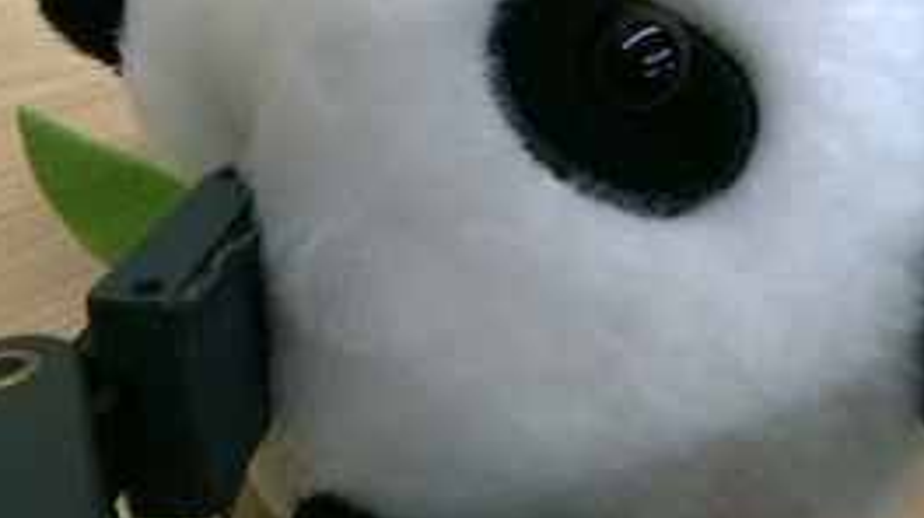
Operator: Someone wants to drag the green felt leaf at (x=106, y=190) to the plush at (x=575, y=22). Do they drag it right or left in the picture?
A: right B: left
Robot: A
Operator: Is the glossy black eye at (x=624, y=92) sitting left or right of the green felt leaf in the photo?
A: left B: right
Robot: B
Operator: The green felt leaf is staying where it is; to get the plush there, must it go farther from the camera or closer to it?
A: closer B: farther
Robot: B
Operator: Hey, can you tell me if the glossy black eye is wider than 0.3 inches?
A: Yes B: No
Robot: A
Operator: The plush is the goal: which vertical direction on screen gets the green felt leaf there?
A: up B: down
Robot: A
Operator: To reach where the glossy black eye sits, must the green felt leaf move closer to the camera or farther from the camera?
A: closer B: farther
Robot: A
